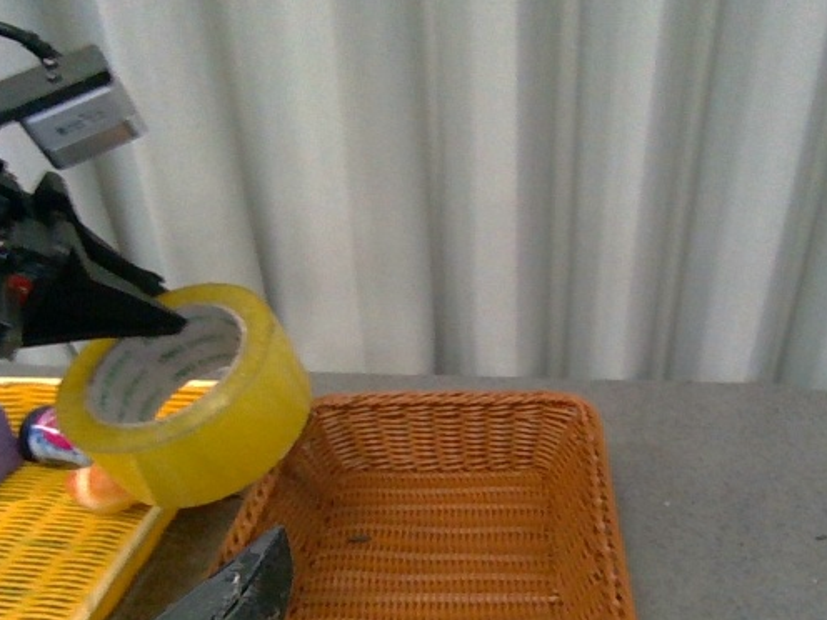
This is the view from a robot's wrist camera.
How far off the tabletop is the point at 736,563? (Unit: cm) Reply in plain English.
Its height is 0 centimetres.

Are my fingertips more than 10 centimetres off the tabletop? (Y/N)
Y

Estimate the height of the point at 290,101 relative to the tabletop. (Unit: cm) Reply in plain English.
Its height is 28 centimetres.

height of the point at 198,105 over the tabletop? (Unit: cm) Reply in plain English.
It's 28 centimetres up.

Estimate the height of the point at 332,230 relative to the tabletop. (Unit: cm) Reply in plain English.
Its height is 16 centimetres.

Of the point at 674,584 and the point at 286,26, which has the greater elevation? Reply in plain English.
The point at 286,26 is higher.

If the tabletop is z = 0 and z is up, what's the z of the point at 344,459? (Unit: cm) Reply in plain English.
Its height is 2 centimetres.

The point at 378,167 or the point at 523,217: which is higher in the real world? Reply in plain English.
The point at 378,167 is higher.

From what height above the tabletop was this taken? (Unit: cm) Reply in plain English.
It's 34 centimetres up.

